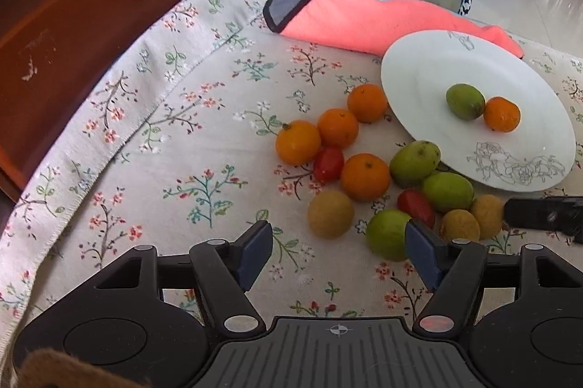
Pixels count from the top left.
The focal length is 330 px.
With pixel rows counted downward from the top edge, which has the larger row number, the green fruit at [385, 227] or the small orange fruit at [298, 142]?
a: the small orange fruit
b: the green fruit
b
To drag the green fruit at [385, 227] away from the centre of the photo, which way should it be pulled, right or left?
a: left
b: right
b
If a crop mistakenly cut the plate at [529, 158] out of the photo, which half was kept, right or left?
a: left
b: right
a
